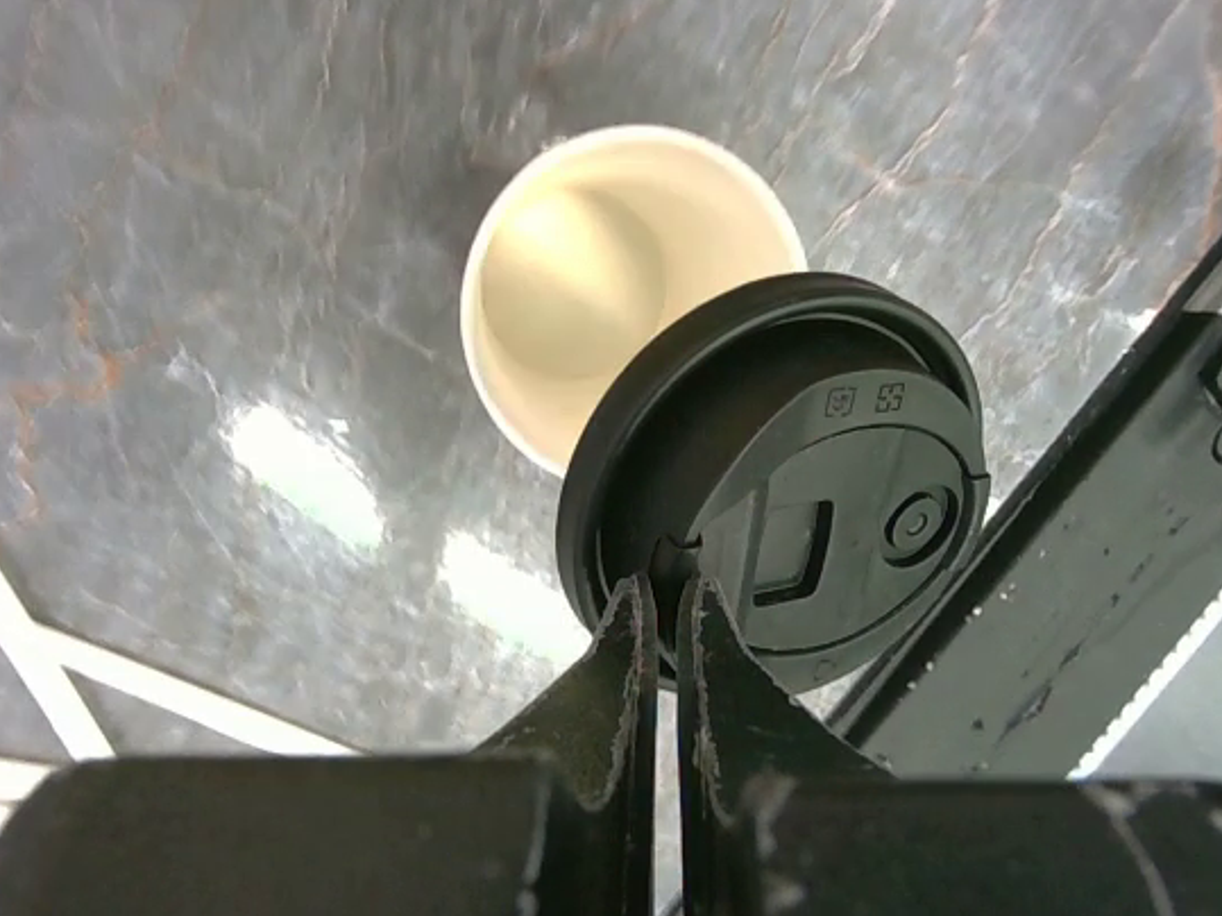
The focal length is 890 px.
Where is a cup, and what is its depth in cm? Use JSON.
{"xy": [635, 221], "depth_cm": 29.4}
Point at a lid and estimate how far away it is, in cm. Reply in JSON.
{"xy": [787, 452], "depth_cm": 14.4}
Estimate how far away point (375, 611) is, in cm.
31.2
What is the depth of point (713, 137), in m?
0.302
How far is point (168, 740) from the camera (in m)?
0.302
